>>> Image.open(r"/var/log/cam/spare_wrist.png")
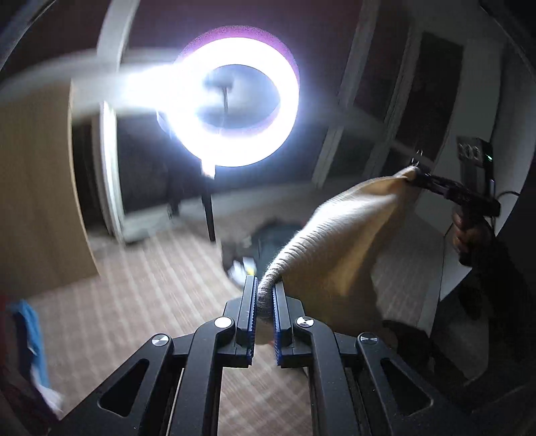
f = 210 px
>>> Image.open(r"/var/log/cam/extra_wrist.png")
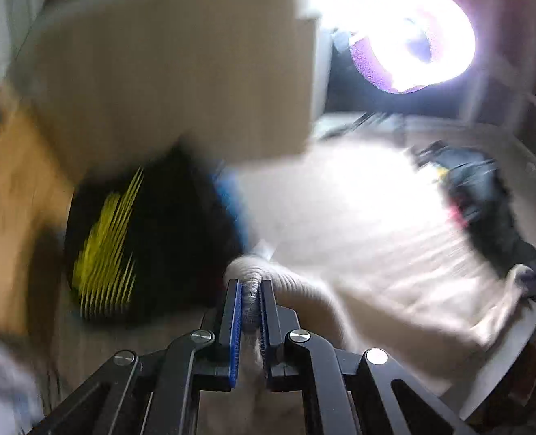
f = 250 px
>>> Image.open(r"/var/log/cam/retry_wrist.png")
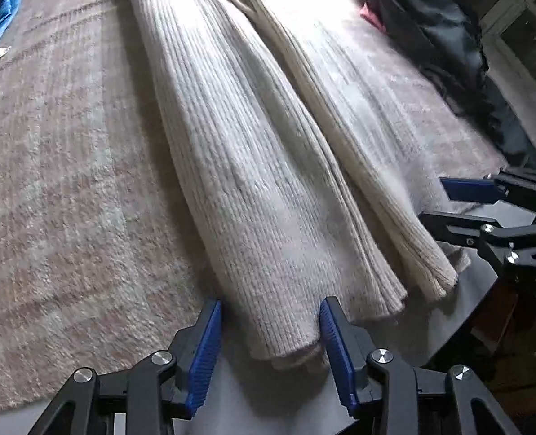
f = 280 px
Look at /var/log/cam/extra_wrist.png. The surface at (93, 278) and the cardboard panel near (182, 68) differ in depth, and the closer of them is the surface at (93, 278).
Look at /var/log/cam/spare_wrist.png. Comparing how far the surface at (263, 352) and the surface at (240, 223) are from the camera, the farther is the surface at (240, 223).
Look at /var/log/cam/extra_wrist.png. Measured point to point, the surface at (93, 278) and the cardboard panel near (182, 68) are 37.3 cm apart.
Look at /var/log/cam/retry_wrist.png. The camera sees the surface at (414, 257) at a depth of 13.4 cm.
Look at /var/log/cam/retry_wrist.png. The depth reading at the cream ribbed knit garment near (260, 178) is 12.7 cm.
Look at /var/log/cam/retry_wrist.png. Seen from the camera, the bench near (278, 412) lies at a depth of 11.3 cm.
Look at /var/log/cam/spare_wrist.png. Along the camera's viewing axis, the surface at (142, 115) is 34.9 cm out.
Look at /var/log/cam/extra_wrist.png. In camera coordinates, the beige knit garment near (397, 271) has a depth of 36.0 cm.
